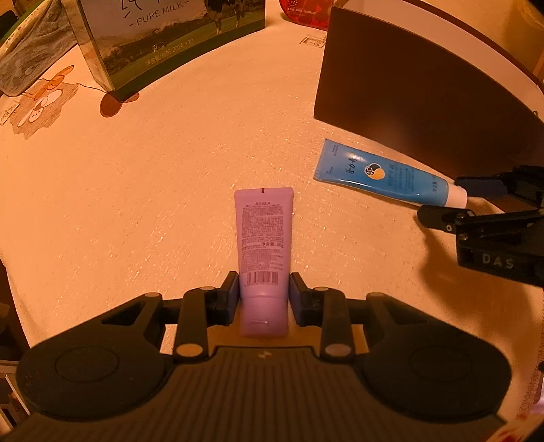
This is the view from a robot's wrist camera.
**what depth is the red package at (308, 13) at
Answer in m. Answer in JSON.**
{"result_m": 0.33}

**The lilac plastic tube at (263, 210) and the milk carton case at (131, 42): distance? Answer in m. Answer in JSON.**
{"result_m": 0.25}

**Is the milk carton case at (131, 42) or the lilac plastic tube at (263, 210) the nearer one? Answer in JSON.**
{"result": "lilac plastic tube"}

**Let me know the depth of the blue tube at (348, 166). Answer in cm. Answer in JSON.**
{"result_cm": 20}

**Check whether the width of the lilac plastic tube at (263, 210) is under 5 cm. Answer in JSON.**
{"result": true}

